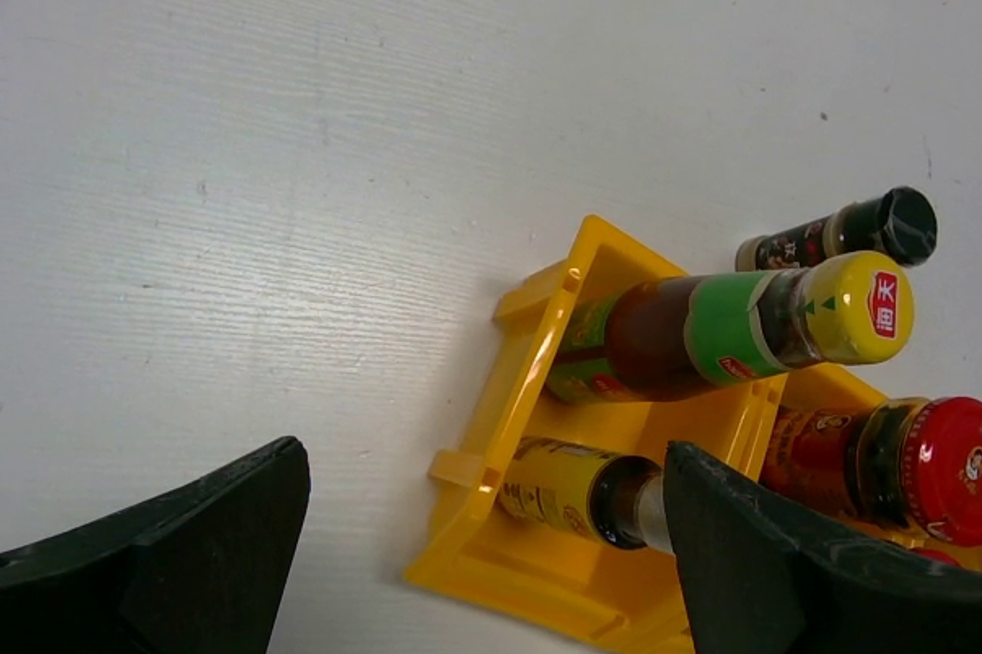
1. Relative to my fingertips, how far to the side is the spice jar located at x=920, y=466? Say it as you would aloud.
right: seven inches
2. Can you tell how far the spice jar located at x=920, y=466 is from the camera? Say it as you would aloud.
eleven inches
